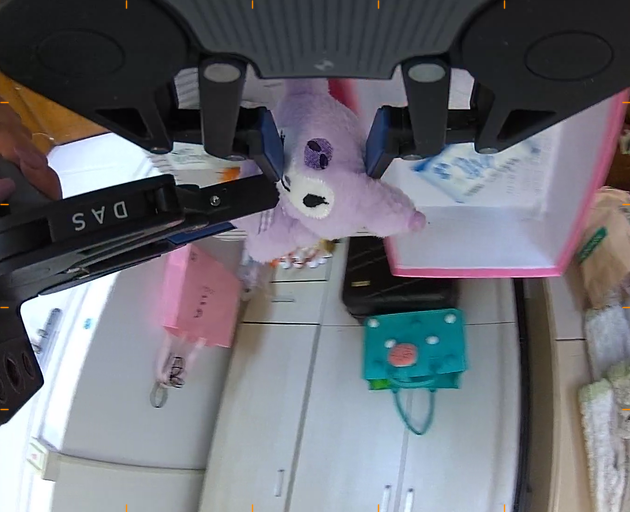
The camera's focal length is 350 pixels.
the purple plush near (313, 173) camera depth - 148mm.
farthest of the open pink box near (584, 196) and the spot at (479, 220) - The spot at (479, 220).
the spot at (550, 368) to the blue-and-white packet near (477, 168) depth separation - 628mm.
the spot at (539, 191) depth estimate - 371mm.
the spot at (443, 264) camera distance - 390mm.
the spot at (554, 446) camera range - 821mm.
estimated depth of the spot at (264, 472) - 1026mm.
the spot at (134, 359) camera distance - 869mm.
